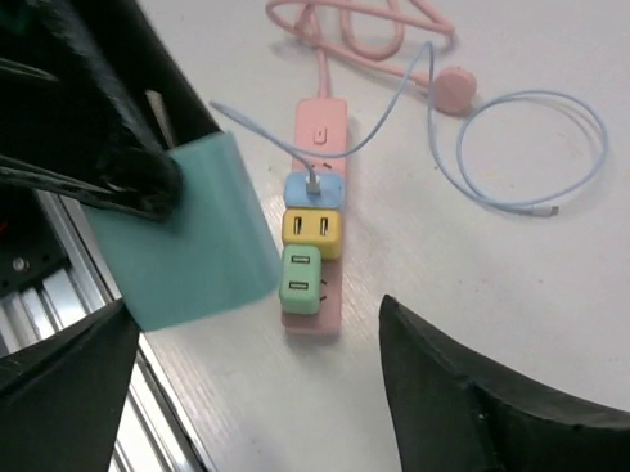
The left-right offset of the pink power strip with respect to the end effector is 42mm right.
Along the tool axis, the pink power strip sits beyond the tool tip by 282mm.
The left/right gap between the gripper fingers and the teal plug seen at (300, 283) measures 21mm right.
The approach-axis offset between the TCP and the teal plug seen at (300, 283) is 115mm.
